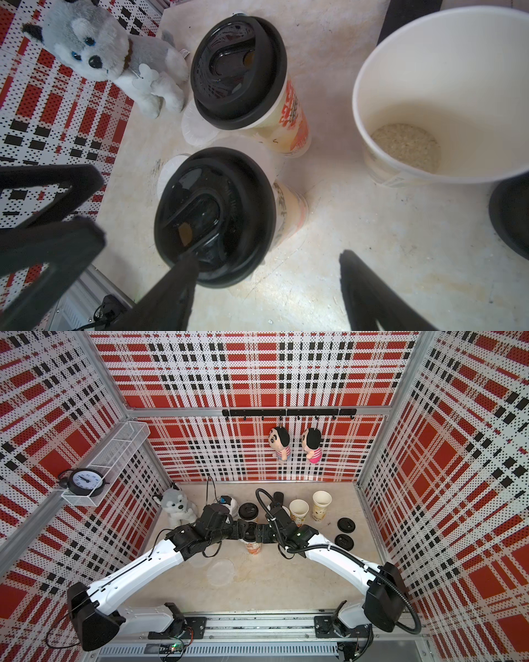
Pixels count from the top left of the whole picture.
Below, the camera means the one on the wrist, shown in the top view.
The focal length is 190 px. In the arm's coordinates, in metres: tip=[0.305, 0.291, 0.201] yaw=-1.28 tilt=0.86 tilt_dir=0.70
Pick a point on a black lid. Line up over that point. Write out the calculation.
Black lid: at (214, 214)
Spot straight below the gripper: (324, 242)
Offset right in the image ≈ -0.040 m
Offset up in the image ≈ 0.026 m
Image right, in the arm's axes = (cos(yaw), sin(yaw)) = (cos(-1.28), sin(-1.28)) = (0.287, -0.958)
Image up, in the arm's axes = (-sin(yaw), cos(yaw)) = (0.958, 0.287)
Move = offset right × image right + offset up × image up = -0.040 × (0.287, -0.958) + 0.026 × (0.958, 0.287) = (0.013, 0.046) m
Target = tip + move = (0.305, 0.291) + (0.013, 0.046) = (0.318, 0.337) m
Length of the move = √(0.013² + 0.046²) = 0.048 m
Lined up already (within 0.02 m)? 0.048 ≥ 0.02, so no
